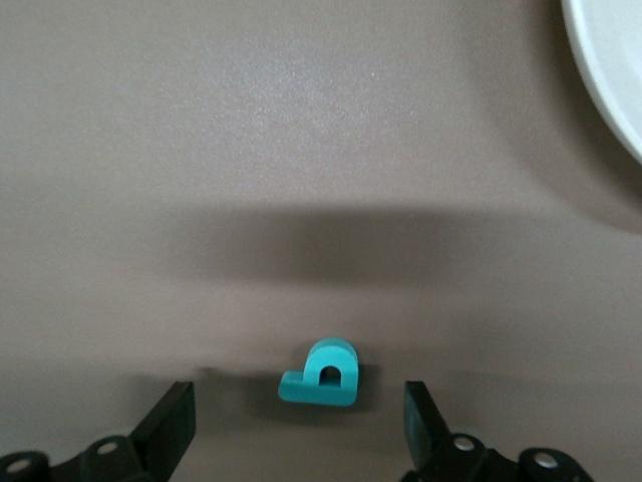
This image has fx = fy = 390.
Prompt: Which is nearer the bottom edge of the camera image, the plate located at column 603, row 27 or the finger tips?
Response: The finger tips

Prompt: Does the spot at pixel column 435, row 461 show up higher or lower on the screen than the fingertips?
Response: Lower

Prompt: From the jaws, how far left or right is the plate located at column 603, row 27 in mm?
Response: Right by 103 mm

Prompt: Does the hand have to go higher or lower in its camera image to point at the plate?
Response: Up

